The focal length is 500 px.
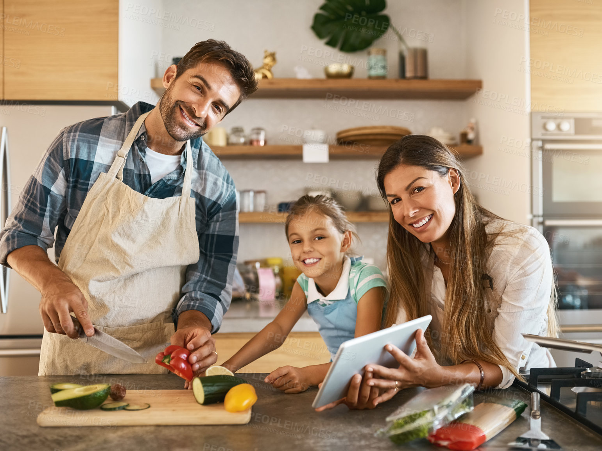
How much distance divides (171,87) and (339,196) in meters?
1.82

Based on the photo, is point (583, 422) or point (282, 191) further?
point (282, 191)

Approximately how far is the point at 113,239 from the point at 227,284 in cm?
41

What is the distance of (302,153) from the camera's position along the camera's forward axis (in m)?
3.15

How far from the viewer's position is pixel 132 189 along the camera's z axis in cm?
161

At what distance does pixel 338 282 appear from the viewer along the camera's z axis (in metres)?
1.70

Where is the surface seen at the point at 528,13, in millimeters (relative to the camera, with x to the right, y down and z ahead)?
(1252, -1169, 2714)

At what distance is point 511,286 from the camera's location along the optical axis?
4.48ft

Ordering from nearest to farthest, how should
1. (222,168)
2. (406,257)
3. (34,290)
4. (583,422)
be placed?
(583,422)
(406,257)
(222,168)
(34,290)

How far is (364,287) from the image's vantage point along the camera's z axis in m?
1.62

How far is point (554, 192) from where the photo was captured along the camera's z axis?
2.70 metres

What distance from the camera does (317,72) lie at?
344 cm

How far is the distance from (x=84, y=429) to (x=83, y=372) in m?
0.66

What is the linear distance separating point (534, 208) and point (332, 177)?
134 cm

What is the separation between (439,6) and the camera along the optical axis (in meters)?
3.50

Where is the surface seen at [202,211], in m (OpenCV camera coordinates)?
(-0.35, -0.05, 1.78)

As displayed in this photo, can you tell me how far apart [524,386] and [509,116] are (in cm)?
203

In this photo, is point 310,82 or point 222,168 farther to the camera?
point 310,82

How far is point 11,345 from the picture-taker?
255 cm

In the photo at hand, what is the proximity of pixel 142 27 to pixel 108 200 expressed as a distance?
1.82 meters

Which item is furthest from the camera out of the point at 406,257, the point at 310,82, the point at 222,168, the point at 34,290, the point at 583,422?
the point at 310,82

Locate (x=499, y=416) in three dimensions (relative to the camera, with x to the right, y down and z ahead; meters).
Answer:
(0.41, 0.39, 1.01)

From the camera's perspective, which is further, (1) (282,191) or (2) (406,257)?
(1) (282,191)
